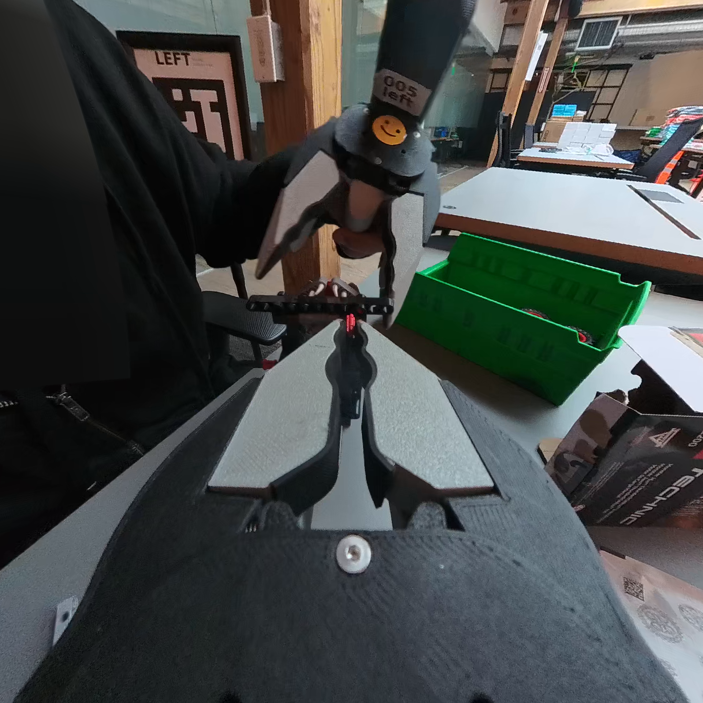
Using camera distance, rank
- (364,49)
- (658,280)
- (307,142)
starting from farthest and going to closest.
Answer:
(364,49) → (658,280) → (307,142)

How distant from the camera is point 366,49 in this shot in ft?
11.348

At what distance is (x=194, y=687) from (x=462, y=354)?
16.66 inches

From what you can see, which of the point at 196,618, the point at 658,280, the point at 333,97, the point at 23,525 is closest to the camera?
the point at 196,618

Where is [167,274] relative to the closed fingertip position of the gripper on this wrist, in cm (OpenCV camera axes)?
(-21.2, -7.5, 18.7)

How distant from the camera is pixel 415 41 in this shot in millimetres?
166

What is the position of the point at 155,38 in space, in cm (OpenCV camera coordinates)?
(-40.1, -63.8, 60.2)

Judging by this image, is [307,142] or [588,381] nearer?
[307,142]

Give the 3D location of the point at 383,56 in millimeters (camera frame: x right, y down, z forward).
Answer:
(20, -182, 182)

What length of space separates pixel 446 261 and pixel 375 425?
1.819 feet

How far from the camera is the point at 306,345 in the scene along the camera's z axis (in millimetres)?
112

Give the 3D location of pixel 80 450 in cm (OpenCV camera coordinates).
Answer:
(-24.8, 9.0, 27.0)

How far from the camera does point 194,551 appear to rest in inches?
2.10

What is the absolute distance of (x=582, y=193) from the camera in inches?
40.83

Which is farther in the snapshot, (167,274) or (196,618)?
(167,274)

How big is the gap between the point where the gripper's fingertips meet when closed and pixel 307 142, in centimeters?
14.8

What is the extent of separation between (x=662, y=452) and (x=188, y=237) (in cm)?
47.5

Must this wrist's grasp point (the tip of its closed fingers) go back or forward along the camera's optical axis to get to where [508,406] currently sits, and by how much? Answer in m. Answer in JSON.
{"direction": "forward", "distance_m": 0.200}

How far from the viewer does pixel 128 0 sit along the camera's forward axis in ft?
4.844

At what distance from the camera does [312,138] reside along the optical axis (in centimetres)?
21.0

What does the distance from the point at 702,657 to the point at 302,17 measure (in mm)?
1165

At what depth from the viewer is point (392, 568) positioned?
1.89 inches

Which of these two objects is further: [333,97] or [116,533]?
[333,97]

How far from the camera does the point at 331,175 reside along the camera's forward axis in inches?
8.16

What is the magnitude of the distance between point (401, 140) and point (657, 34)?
8.108 meters

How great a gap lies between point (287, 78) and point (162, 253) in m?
0.775

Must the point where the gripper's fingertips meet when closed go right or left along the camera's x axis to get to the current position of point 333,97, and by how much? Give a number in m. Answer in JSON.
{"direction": "left", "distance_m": 0.053}
